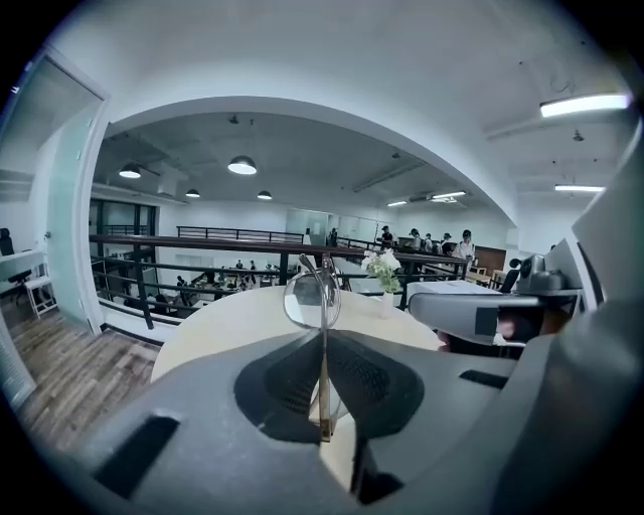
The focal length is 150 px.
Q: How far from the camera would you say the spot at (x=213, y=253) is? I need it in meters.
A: 4.82 m.
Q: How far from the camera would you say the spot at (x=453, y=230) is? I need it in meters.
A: 4.10 m.
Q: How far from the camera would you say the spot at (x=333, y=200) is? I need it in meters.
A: 5.75 m.
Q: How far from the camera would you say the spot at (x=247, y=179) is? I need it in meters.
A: 4.58 m.
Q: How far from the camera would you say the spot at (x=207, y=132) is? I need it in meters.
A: 2.32 m.
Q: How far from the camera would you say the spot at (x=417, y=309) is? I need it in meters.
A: 0.11 m.
